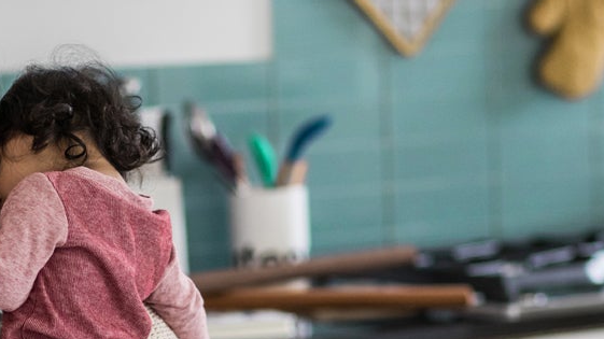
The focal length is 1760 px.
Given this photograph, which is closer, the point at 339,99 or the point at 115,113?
the point at 115,113

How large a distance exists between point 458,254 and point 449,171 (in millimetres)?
231

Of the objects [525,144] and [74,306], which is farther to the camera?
[525,144]

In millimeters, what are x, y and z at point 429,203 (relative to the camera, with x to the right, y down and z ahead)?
(292, 79, 4035)

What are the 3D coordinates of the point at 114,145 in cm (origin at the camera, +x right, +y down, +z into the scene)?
(-23, -3, 214)

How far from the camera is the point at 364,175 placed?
394cm

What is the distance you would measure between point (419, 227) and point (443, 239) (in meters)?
0.07

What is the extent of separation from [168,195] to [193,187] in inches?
6.9

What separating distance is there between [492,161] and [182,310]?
202 centimetres

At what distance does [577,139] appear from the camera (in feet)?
13.9

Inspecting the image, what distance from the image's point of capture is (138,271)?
83.1 inches

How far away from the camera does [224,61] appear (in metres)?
3.76

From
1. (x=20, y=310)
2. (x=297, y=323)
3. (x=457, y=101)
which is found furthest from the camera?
(x=457, y=101)

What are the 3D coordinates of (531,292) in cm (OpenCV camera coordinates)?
(46, 25, 356)

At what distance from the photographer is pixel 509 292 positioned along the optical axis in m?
3.45

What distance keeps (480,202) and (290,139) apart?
0.54m

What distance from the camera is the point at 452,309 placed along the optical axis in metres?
3.46

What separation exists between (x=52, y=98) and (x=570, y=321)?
5.48ft

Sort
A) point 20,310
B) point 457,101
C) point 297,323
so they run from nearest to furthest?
point 20,310 → point 297,323 → point 457,101

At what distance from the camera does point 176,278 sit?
7.13 feet

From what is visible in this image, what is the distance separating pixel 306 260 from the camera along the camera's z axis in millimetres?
3548

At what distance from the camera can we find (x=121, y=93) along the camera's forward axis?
7.45 feet
